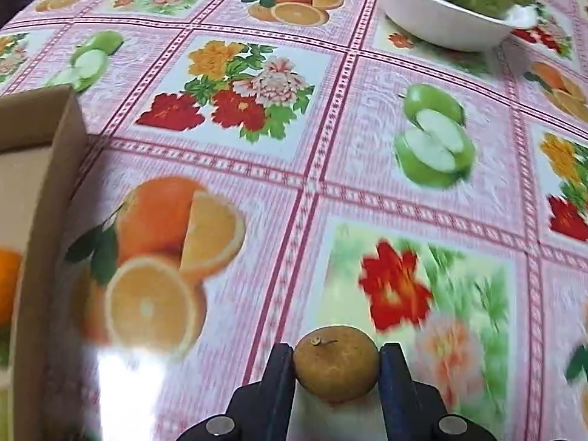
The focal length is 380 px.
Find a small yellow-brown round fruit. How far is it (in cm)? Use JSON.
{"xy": [336, 363], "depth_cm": 10.7}
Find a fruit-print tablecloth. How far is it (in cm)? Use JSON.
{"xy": [330, 146], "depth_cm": 19.2}
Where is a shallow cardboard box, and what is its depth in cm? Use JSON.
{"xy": [63, 152], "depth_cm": 13.5}
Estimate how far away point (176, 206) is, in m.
0.163
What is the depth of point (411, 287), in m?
0.164
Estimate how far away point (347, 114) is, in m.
0.205
